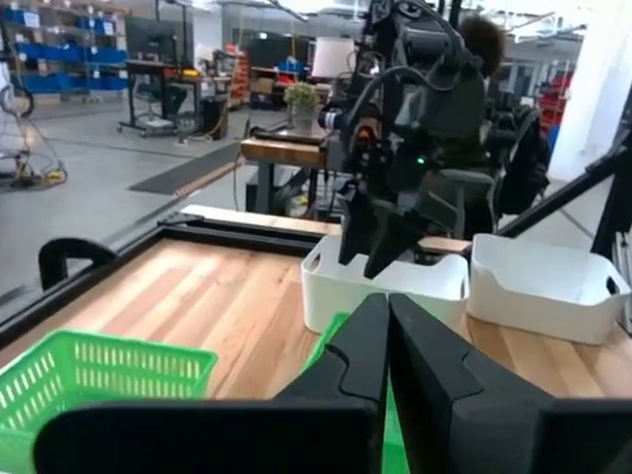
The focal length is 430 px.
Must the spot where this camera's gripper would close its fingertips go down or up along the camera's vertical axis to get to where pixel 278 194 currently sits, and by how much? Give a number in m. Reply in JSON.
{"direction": "up", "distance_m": 0.222}

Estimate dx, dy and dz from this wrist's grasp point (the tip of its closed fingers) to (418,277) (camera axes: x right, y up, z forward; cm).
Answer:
(12.2, -3.6, 47.2)

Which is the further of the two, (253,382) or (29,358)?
(253,382)

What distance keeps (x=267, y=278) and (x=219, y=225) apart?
207mm

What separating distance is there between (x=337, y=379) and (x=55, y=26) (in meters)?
6.025

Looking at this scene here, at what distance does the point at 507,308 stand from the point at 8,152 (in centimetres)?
472.9

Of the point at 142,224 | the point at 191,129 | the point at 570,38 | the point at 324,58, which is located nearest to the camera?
the point at 324,58

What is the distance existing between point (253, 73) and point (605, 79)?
3.566 m

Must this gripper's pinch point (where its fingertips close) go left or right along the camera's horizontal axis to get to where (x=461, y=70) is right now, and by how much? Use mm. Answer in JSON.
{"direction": "right", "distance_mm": 114}

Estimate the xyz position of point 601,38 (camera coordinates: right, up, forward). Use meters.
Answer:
(2.595, 1.809, 3.643)

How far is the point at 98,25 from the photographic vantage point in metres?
5.113

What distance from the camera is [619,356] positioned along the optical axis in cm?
51.5

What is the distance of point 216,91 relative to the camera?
17.206 ft

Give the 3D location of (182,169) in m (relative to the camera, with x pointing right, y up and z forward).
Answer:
(-1.383, 0.708, 4.603)

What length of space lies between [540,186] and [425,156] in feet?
6.810

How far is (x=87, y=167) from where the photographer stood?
4451mm

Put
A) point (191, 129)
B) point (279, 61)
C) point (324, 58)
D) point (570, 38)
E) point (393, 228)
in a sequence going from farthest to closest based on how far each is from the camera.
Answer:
point (191, 129) → point (279, 61) → point (570, 38) → point (324, 58) → point (393, 228)

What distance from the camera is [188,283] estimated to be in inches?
25.02

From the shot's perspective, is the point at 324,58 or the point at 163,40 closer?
the point at 324,58

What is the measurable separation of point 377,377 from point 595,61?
4734 mm

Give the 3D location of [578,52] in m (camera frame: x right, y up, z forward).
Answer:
(2.543, 1.794, 3.896)

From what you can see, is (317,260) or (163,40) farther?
(163,40)

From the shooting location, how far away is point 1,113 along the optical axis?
14.221ft

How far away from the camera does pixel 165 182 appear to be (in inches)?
163.94

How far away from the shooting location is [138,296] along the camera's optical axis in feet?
1.953

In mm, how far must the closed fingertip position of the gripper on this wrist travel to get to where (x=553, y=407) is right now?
73

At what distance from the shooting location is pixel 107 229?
3080 mm
